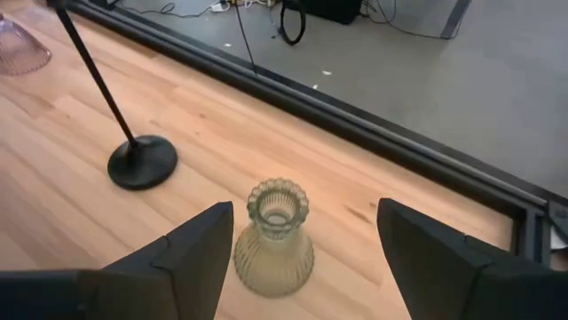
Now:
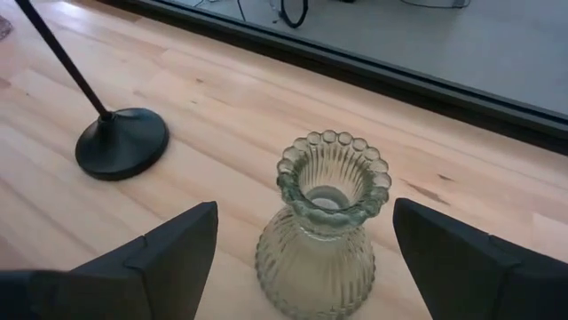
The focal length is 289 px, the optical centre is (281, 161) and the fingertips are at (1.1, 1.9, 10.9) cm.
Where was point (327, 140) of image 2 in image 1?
[278, 183]
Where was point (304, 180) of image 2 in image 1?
[263, 206]
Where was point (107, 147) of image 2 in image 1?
[133, 165]
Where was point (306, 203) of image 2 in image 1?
[262, 220]
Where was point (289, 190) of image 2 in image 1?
[253, 212]
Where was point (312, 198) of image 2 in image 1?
[268, 216]
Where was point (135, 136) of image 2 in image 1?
[154, 159]
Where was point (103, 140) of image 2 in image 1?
[130, 160]
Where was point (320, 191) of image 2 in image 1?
[274, 212]
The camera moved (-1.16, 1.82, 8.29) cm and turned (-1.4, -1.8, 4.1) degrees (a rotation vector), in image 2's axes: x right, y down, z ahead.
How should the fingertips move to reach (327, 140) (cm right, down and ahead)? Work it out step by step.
Match in image 1: (278, 183)
Lens distortion: small
With the camera's turn undone = (278, 183) rotated by (1.4, 1.8, -4.1) degrees = (288, 176)
Shift in x = 288 − 327 = -39 px
Pixels from centre = 288 − 281 = 7 px
Depth = (focal length × move right − pixels from centre × move ahead) ÷ shift = (289 × (-1.16) − 7 × 8.29) ÷ (-39) = (-335.24 − 58.03) ÷ (-39) = -393.27 ÷ (-39) = 10.1 cm
Right of the camera = (x − centre x) × depth ÷ focal length = (327 − 281) × 10.1 ÷ 289 = 1.6 cm
Down from the camera = (y − centre y) × depth ÷ focal length = (140 − 161) × 10.1 ÷ 289 = -0.7 cm
Offset = (right, down, depth) − fingertips = (1.6, -0.7, 10.1) − (1.1, 1.9, 10.9) = (0.5, -2.6, -0.8) cm
Between the fingers? no
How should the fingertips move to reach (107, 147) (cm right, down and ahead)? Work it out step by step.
Match in image 1: (133, 165)
Lens distortion: small
With the camera's turn undone = (133, 165) rotated by (1.4, 1.8, -4.1) degrees = (145, 168)
Shift in x = 145 − 107 = 38 px
Pixels from centre = 145 − 281 = -136 px
Depth = (focal length × move right − pixels from centre × move ahead) ÷ shift = (289 × (-1.16) − (-136) × 8.29) ÷ 38 = (-335.24 − (-1127.44)) ÷ 38 = 792.2 ÷ 38 = 20.8 cm
Right of the camera = (x − centre x) × depth ÷ focal length = (107 − 281) × 20.8 ÷ 289 = -12.5 cm
Down from the camera = (y − centre y) × depth ÷ focal length = (147 − 161) × 20.8 ÷ 289 = -1.0 cm
Offset = (right, down, depth) − fingertips = (-12.5, -1.0, 20.8) − (1.1, 1.9, 10.9) = (-13.6, -2.9, 9.9) cm
Between the fingers? no
